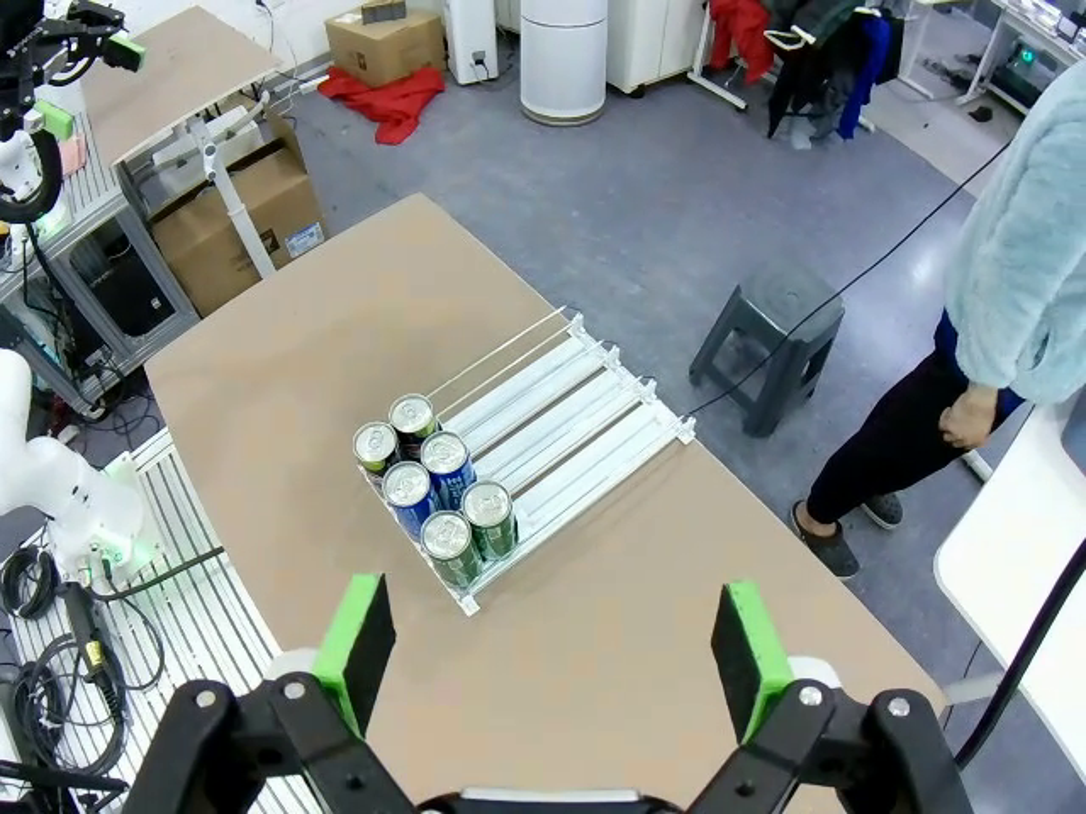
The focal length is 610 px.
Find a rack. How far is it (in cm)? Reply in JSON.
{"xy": [555, 428], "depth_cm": 81.8}
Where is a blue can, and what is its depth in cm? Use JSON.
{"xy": [409, 490], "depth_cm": 62.7}
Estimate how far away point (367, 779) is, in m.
0.076
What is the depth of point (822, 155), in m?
2.529
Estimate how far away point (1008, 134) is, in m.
2.806
